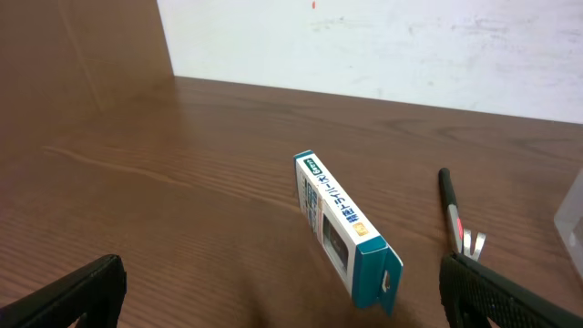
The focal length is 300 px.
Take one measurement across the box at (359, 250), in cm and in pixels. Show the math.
True span ≈ 15.9 cm
Opposite edges: (302, 152), (393, 308)
Span in pixels = √((393 - 302)² + (308 - 152)²) = 181 px
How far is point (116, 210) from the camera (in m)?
0.350
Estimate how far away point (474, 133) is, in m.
0.486
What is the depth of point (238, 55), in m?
0.646
